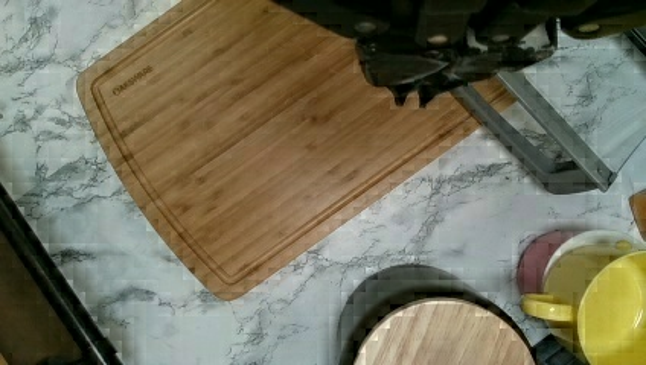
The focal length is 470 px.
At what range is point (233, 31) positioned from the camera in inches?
19.79

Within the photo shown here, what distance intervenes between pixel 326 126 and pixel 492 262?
9.03 inches

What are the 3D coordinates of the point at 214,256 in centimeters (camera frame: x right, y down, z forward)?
(-12.2, 8.3, 49.4)

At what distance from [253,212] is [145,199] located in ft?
0.377

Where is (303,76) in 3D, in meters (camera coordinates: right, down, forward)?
(-0.028, -0.107, 0.499)

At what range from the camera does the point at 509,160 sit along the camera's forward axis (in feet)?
1.667

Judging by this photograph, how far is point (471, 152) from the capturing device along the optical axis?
0.510 metres

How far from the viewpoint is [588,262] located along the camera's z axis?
0.382 metres

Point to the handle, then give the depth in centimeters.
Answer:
[532, 133], 50.9 centimeters

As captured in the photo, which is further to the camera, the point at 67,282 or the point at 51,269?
the point at 67,282

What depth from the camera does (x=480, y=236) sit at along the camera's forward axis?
1.660 ft

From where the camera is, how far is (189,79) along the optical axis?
1.642 feet

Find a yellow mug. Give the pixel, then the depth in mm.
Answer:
(610, 303), 381 mm

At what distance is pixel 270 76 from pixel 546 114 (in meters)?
0.274

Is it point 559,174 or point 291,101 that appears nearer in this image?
point 559,174

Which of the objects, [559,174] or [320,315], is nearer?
[559,174]

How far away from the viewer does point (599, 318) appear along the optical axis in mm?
385

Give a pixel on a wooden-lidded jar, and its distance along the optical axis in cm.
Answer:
(441, 335), 35.2 cm

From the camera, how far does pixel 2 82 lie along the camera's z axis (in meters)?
0.510

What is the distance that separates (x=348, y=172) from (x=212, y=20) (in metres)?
0.218
